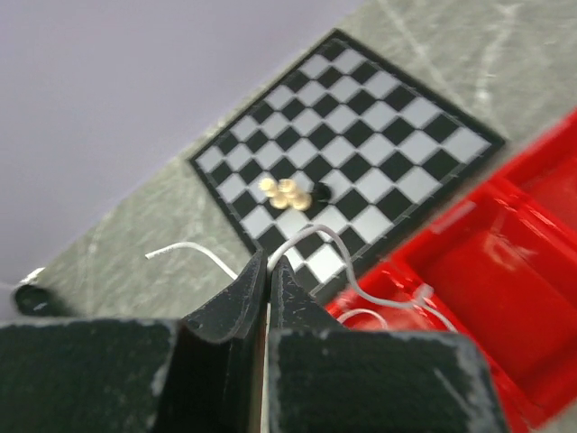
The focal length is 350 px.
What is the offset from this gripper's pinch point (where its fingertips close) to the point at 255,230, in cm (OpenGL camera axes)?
(-3.6, 0.2, -32.2)

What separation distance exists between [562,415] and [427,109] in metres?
0.34

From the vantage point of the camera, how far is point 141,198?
60.3cm

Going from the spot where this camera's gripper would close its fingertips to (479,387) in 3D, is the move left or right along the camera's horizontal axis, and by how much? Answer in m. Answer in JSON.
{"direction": "right", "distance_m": 0.023}

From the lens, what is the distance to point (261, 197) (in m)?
0.49

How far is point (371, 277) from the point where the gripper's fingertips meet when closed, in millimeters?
212

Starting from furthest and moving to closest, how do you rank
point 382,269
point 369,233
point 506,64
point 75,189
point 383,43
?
point 75,189, point 383,43, point 506,64, point 369,233, point 382,269

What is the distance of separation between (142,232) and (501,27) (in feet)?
1.97

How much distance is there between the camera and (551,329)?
1.088 feet

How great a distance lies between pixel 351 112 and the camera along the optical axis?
48.1cm

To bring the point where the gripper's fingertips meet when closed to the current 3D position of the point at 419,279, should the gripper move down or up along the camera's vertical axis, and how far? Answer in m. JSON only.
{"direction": "down", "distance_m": 0.037}

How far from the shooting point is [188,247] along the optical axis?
528 millimetres

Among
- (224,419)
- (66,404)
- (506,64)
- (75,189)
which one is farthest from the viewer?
(75,189)

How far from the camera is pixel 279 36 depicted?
546 millimetres

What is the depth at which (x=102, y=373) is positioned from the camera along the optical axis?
0.102 feet

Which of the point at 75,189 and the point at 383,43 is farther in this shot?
the point at 75,189

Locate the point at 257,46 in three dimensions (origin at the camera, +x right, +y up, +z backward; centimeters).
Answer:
(-4.6, 26.5, -54.1)

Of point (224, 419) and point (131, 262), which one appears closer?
point (224, 419)

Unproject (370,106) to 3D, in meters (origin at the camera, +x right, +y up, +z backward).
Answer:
(0.112, 0.150, -0.473)

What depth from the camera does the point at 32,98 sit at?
44.0 cm

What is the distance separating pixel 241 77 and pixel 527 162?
0.42m

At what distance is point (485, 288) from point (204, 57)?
0.47 metres

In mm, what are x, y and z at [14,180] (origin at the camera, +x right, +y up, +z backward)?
(-396, 55, -506)

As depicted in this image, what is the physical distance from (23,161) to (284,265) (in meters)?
0.53

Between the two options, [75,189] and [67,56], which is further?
[75,189]

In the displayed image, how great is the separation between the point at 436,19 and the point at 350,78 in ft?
0.51

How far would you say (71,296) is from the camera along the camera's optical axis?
585 millimetres
